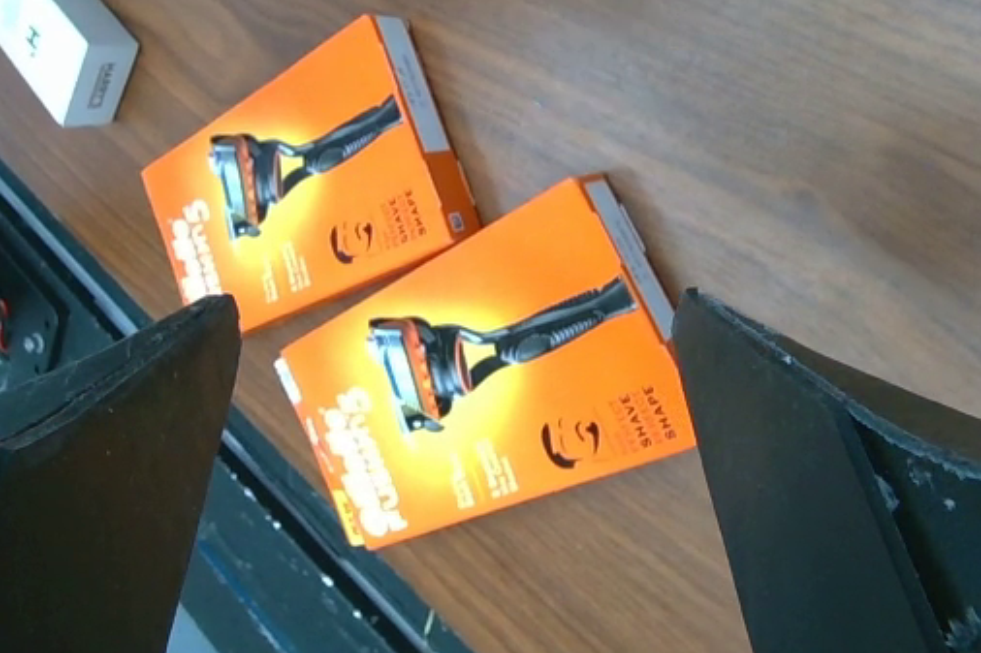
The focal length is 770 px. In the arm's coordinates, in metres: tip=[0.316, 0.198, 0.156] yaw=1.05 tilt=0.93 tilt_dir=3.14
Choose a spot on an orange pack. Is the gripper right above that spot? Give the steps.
Orange pack: at (505, 378)
Where the gripper would land: (686, 231)
Error right in the picture ≈ -0.062 m
Error up in the picture ≈ -0.059 m
Picture right, in the arm's axes = (cos(yaw), sin(yaw)) = (cos(1.05), sin(1.05)) = (0.498, 0.867)
Picture up, in the arm's axes = (-sin(yaw), cos(yaw)) = (-0.867, 0.498)
Move = error right × picture right + error up × picture up = -0.062 × (0.498, 0.867) + (-0.059) × (-0.867, 0.498) = (0.020, -0.083) m
Target = tip + move = (0.316, 0.198) + (0.020, -0.083) = (0.336, 0.115) m
Length of the move = √(0.020² + (-0.083)²) = 0.085 m
Lined up (within 0.02 m)? 0.085 ≥ 0.02, so no
